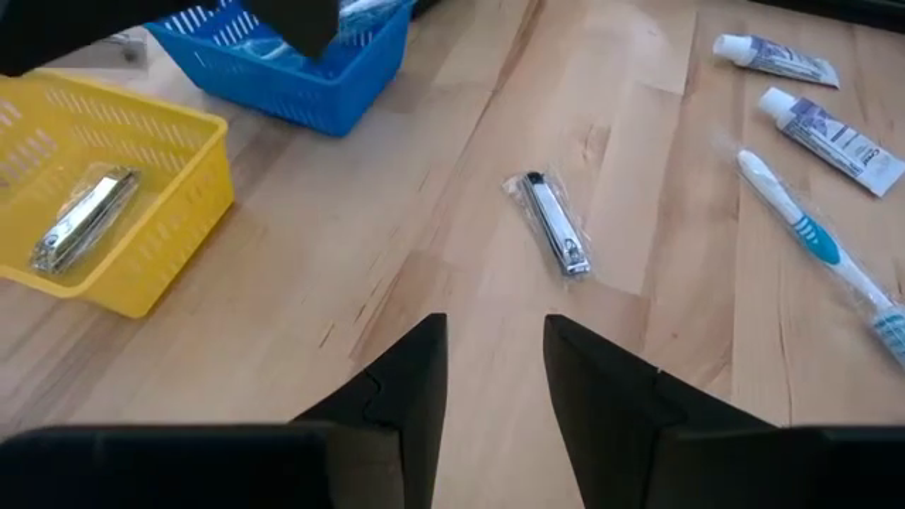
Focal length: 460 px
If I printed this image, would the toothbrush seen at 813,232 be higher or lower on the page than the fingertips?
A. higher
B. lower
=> A.
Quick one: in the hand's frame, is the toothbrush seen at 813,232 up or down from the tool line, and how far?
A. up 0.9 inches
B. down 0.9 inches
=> B.
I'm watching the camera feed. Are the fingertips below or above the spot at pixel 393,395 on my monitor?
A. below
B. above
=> B.
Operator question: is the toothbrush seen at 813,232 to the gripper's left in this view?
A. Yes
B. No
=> B.
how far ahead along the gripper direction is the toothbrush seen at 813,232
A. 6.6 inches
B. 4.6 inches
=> A.
